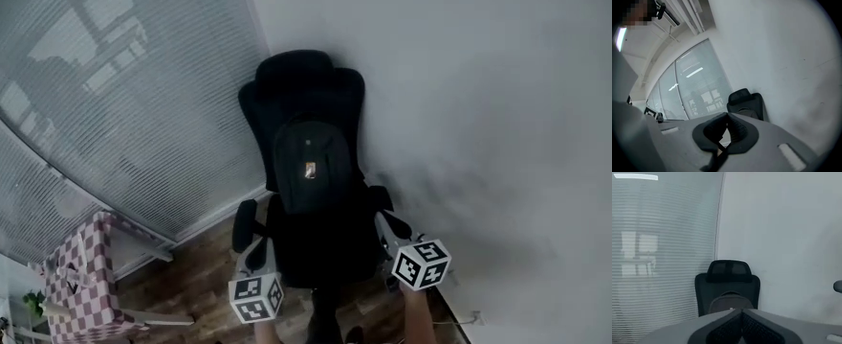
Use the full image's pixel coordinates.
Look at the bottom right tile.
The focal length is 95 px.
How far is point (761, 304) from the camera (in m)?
0.813
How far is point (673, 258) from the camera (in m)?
0.618
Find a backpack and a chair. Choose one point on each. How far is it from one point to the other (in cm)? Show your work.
Backpack: pixel (730, 301), depth ≈ 64.1 cm
Chair: pixel (727, 285), depth ≈ 75.1 cm
Offset in the image plane ≈ 9.8 cm
Depth offset = 75.1 - 64.1 = 11.0 cm
Distance = √(offset in the image plane² + depth offset²) = √(9.8² + 11.0²) = 14.7 cm
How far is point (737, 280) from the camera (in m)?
0.768
